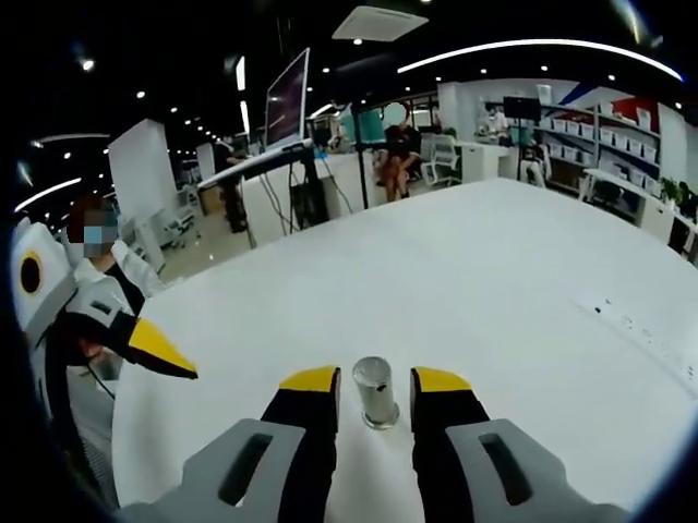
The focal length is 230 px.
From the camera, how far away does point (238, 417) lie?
14.0 centimetres

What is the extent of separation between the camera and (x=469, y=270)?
277 millimetres

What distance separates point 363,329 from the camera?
8.65 inches

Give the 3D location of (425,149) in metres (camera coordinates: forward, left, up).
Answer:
(2.125, -0.645, 1.207)

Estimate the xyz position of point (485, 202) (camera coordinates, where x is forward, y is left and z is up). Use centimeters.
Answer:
(50.7, -30.6, 16.0)

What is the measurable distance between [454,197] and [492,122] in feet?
13.604

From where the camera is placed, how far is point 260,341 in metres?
0.218

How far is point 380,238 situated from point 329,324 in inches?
7.95

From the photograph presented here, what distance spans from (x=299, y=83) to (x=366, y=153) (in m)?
1.622

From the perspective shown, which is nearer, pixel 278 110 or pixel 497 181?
pixel 278 110

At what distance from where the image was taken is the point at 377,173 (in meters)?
2.068

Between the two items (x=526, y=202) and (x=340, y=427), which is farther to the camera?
(x=526, y=202)

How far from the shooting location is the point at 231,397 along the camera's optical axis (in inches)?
6.22

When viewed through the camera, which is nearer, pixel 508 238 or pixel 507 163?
pixel 508 238

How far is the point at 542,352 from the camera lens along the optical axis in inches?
6.01

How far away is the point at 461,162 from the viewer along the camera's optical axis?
300.0 cm

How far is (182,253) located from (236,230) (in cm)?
93.9
